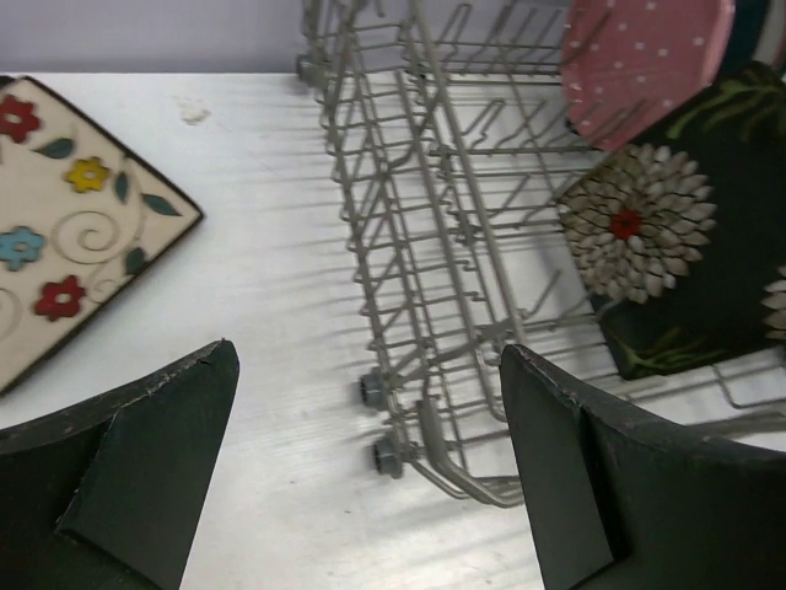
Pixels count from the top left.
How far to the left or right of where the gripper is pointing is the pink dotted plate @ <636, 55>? right 0.236m
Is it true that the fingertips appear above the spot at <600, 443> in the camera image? yes
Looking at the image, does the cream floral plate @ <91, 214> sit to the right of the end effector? no
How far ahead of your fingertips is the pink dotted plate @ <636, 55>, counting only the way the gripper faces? 0.372m
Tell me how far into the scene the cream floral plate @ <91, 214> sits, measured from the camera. 0.396m
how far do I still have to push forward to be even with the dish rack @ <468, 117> 0.408m
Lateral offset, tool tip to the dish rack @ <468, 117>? right 0.095m
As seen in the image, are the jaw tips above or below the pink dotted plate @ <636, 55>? below
